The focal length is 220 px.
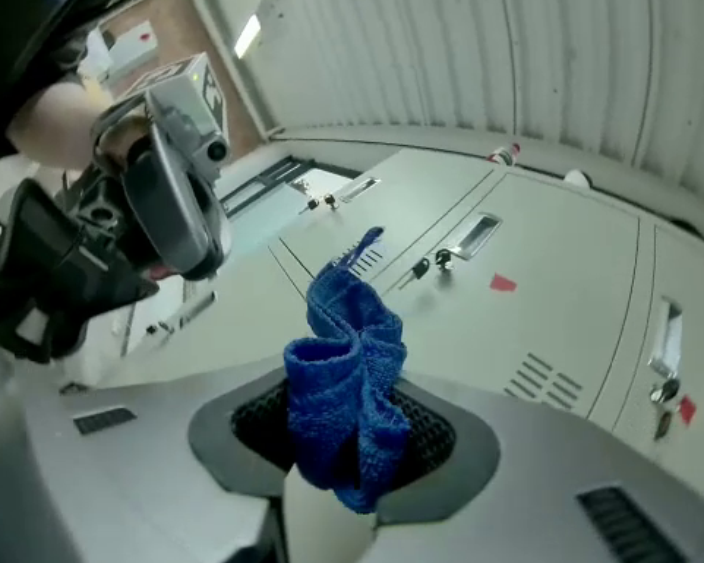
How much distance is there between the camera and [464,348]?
22.0 centimetres

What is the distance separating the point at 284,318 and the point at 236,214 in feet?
9.942

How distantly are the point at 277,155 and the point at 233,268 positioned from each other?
3646 mm

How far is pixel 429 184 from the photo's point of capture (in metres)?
0.413

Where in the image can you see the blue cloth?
[347,379]

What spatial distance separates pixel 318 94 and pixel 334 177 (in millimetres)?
1053

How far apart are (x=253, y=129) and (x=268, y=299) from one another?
4377 millimetres

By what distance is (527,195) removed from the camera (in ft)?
0.996

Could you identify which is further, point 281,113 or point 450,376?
point 281,113

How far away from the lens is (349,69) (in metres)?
1.471

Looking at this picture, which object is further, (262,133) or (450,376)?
(262,133)

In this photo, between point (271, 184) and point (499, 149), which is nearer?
point (499, 149)

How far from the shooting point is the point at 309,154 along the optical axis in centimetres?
284.9

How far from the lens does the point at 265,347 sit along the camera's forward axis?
309 millimetres

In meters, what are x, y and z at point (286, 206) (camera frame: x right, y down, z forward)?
(-0.750, -0.832, 2.343)

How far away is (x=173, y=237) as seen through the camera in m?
0.097

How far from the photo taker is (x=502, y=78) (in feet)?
2.583

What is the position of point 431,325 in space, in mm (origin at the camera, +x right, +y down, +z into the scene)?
(91, 52, 250)
